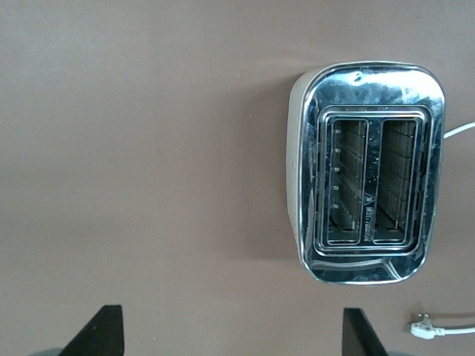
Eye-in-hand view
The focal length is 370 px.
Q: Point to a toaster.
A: (366, 188)
